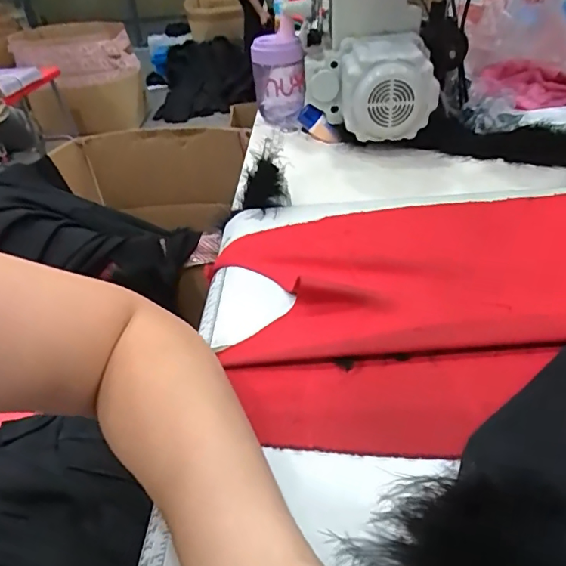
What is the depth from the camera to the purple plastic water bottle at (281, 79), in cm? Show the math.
Edge pixels: (283, 13), (287, 130)
Real span parallel to the image plane ~ 18.1 cm
Span in pixels = sqrt((287 - 283)**2 + (130 - 13)**2) = 117 px
Focal length ~ 510 px
Depth = focal length * real span / span in pixels = 510 * 18.1 / 117 = 78.9 cm
